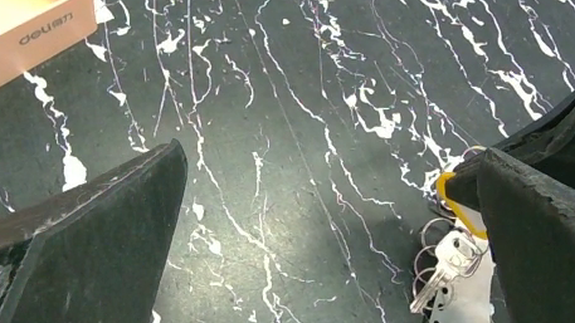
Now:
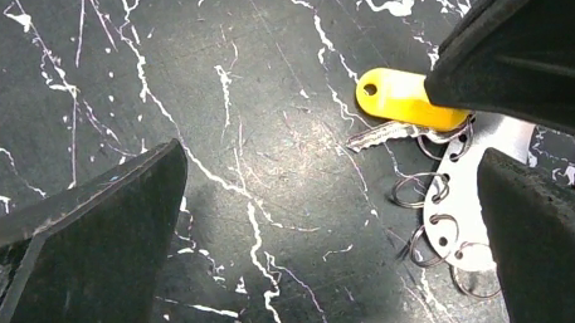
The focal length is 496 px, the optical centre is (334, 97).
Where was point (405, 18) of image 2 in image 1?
[387, 139]
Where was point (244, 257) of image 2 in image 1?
[258, 294]
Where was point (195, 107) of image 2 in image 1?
[235, 179]
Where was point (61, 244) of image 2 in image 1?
on the gripper
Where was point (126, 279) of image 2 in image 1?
on the gripper
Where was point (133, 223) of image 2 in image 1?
on the gripper
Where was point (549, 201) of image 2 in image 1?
on the gripper
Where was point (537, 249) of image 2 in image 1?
on the gripper
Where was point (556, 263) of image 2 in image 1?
on the gripper
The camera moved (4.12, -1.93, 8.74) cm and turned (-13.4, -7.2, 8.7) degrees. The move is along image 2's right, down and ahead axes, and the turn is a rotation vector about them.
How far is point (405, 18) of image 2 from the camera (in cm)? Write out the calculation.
In image 1: (387, 139)
Lens distortion: small
With the camera's turn undone = (387, 139) rotated by (13.4, 7.2, -8.7) degrees = (449, 9)
Disparity in x = 449 - 405 = 44 px
Pixels from centre = 449 - 334 = 115 px
Depth = (focal length * move right - pixels from centre * move ahead) / disparity = (496 * 4.12 - 115 * 8.74) / 44 = (2043.52 - 1005.1) / 44 = 1038.42 / 44 = 23.6 cm
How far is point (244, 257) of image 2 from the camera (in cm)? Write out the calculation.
In image 1: (258, 294)
Lens distortion: small
With the camera's turn undone = (258, 294) rotated by (13.4, 7.2, -8.7) degrees = (344, 172)
Disparity in x = 344 - 244 = 100 px
Pixels from centre = 344 - 334 = 10 px
Depth = (focal length * move right - pixels from centre * move ahead) / disparity = (496 * 4.12 - 10 * 8.74) / 100 = (2043.52 - 87.4) / 100 = 1956.12 / 100 = 19.6 cm
